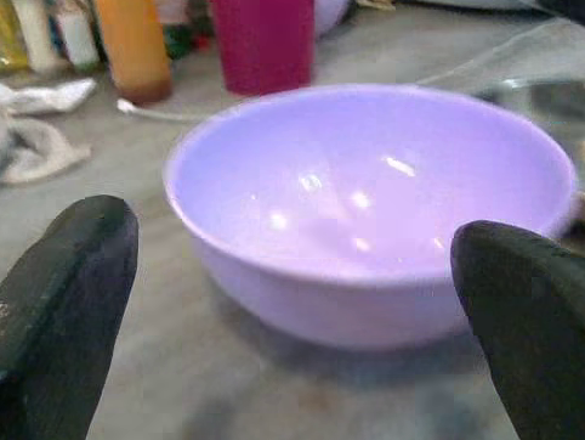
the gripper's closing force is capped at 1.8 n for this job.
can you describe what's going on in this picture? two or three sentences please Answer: a shiny light purple bowl sits on a greyish surface, with two dark gripper fingers on either side of the view. behind it there's a dark pink container, an orange bottle-like thing and some other clutter. a pale crumpled cloth lies off to the left.
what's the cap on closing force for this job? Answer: the closing force is capped at 1.8 n.
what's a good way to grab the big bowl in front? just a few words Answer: pinch it gently by the rim
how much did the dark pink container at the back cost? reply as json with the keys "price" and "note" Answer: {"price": null, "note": "can't tell the price from a photo"}
What's the depth of the bowl at column 369, row 201 in this frame in cm? No need to be exact. Answer: 25cm
